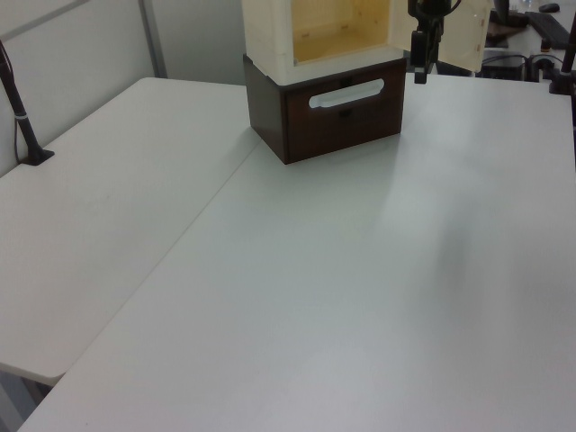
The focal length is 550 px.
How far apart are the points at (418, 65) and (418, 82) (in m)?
0.047
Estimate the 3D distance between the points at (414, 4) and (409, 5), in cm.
1.7
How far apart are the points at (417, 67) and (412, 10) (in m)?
0.097
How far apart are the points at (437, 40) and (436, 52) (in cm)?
2.7
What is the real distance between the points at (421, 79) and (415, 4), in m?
0.131
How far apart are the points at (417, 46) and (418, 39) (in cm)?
1.4
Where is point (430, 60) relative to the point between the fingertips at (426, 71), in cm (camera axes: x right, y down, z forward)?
1.6, -2.9, 2.8
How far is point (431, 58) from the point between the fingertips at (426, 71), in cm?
4.4
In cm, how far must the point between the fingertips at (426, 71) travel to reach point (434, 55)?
4.6
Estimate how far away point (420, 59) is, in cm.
97.5
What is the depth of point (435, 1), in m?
0.930
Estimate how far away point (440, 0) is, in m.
0.931
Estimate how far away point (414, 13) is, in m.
0.957
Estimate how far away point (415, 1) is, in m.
0.944
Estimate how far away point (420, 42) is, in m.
0.948
